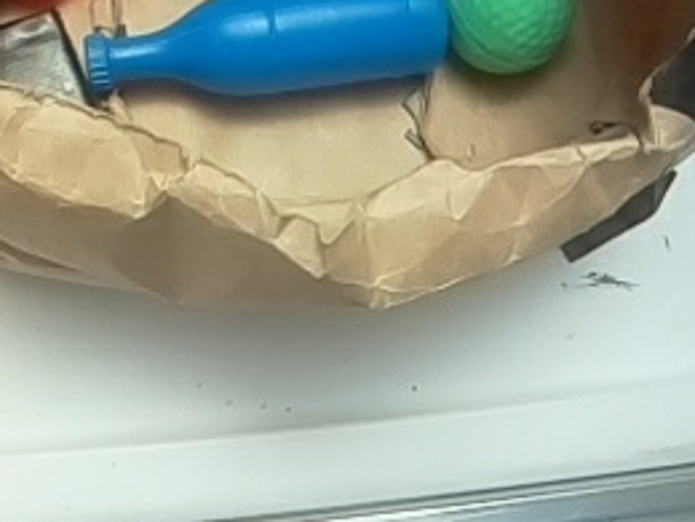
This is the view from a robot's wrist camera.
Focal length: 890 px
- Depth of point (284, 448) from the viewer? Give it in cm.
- Around 29.0 cm.
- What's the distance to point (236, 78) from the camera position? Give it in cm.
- Around 27.5 cm.
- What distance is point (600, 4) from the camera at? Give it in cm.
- Around 30.6 cm.
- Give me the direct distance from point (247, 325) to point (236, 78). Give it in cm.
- Around 7.9 cm.
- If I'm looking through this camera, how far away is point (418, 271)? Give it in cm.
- Around 17.8 cm.
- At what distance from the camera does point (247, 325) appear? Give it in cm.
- Around 29.1 cm.
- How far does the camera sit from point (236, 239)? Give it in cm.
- Around 16.8 cm.
